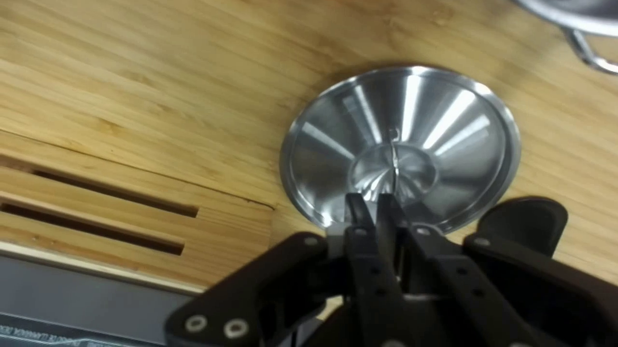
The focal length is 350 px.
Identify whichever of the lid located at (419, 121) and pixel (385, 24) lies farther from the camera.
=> the lid located at (419, 121)
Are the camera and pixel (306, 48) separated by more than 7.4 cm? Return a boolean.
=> true
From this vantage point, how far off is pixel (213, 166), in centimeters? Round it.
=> about 21 cm
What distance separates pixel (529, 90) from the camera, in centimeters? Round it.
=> about 16 cm
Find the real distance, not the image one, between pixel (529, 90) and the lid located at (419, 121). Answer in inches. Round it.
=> about 2 in
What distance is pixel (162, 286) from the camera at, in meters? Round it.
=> about 0.17 m
